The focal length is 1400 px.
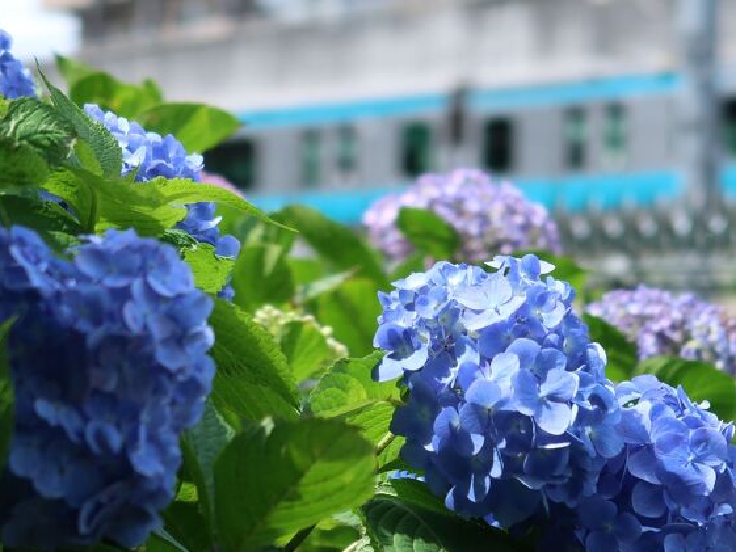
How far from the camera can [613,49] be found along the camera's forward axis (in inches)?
684

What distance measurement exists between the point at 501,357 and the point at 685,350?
0.82 metres

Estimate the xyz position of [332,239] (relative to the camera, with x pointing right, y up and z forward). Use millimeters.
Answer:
(-42, 43, 1653)

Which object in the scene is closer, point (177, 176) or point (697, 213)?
point (177, 176)

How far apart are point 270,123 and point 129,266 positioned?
16.4m

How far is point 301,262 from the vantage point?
1742 millimetres

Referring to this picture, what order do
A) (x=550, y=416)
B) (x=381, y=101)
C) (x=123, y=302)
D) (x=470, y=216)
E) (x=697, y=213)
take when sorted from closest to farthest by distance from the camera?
(x=123, y=302), (x=550, y=416), (x=470, y=216), (x=697, y=213), (x=381, y=101)

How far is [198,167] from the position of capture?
2.97 ft

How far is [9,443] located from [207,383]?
0.09 metres

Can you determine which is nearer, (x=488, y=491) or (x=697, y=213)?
(x=488, y=491)

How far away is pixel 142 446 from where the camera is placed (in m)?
0.58

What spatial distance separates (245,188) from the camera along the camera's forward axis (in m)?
17.0

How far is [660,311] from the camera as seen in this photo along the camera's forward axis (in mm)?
1539

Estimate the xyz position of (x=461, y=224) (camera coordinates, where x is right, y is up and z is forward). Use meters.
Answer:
(0.12, 0.07, 1.84)

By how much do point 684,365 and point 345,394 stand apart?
1.57 ft

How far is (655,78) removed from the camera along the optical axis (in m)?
14.1

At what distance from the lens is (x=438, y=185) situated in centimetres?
196

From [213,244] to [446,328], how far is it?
156 millimetres

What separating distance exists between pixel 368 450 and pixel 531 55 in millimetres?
18005

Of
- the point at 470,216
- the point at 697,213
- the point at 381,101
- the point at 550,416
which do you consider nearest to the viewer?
the point at 550,416

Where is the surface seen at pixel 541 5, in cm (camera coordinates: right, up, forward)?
(227, 354, 1833)

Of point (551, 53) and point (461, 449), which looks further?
point (551, 53)

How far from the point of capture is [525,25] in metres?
18.6
